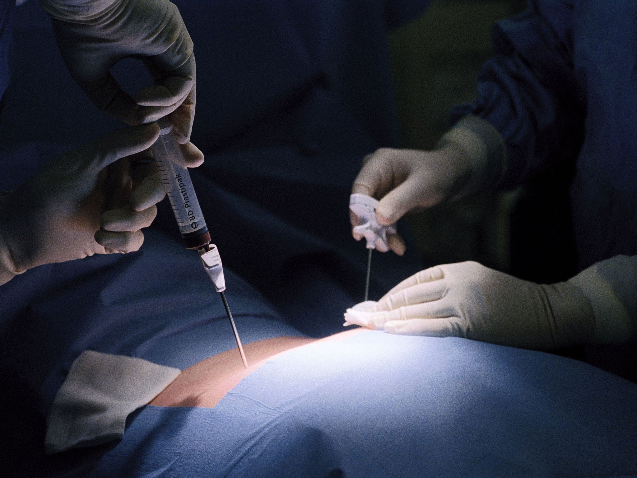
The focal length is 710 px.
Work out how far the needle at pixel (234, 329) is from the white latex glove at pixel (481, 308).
17 centimeters
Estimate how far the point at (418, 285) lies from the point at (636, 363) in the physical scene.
20 centimeters
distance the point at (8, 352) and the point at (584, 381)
38 centimeters
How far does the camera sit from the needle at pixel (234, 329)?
48 centimeters
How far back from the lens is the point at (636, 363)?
56 centimeters
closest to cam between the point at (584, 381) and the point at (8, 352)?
the point at (584, 381)
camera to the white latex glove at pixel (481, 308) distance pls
48 centimeters
